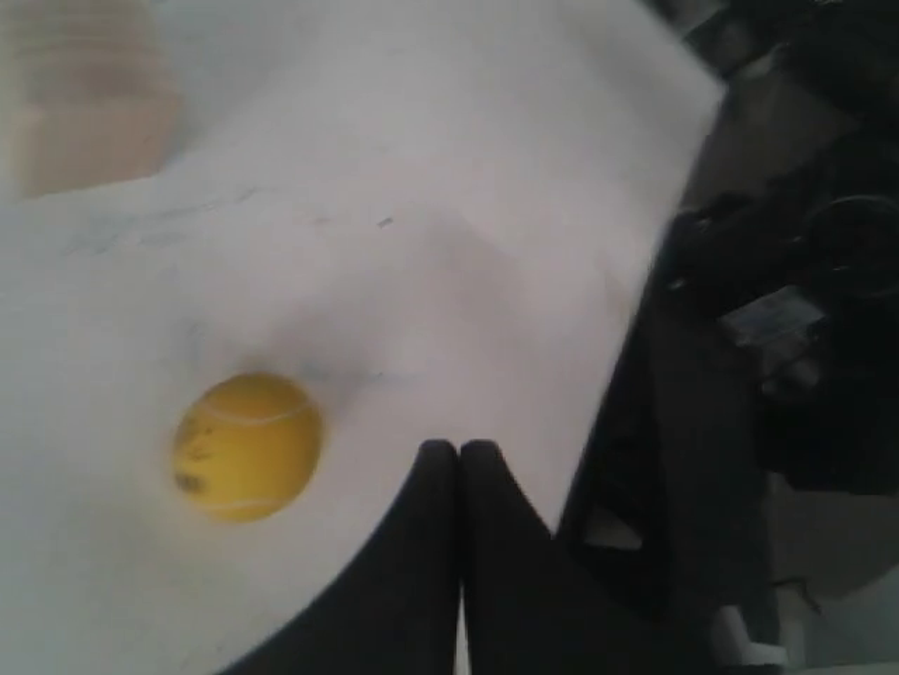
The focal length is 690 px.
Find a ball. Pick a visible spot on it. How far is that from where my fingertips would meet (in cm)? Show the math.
Where the fingertips would meet: at (456, 490), depth ≈ 12.0 cm
Ball: at (245, 446), depth ≈ 26.7 cm
Forward = object depth - fingertip depth = 26.7 - 12.0 = 14.7 cm
Right of the fingertips ≈ -7.9 cm
Down from the fingertips ≈ 2.2 cm
Straight-line distance = √(forward² + right² + down²) = √(14.7² + (-7.9)² + 2.2²) = 16.8 cm
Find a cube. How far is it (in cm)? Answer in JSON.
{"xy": [84, 113], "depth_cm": 28.9}
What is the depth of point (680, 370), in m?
0.507
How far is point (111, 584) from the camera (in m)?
0.266
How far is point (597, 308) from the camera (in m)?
0.481
